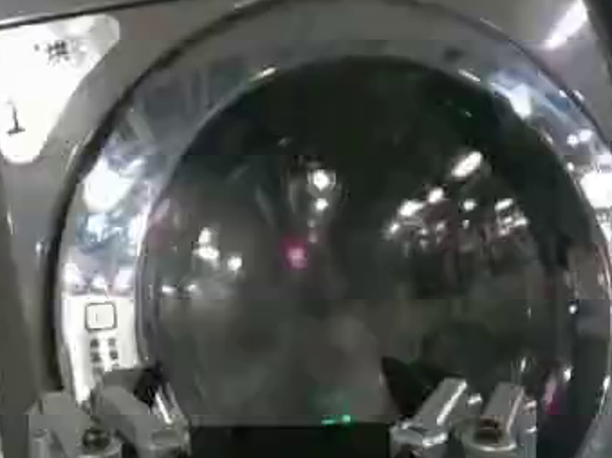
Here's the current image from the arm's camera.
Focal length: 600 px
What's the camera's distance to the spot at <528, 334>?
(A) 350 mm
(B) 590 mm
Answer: B
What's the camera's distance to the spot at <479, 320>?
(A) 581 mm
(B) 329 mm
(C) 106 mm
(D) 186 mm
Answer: A
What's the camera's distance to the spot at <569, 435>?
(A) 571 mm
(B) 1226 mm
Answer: A
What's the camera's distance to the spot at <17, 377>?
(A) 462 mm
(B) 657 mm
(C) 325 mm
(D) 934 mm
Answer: A
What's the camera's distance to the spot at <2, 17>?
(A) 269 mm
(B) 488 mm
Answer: B
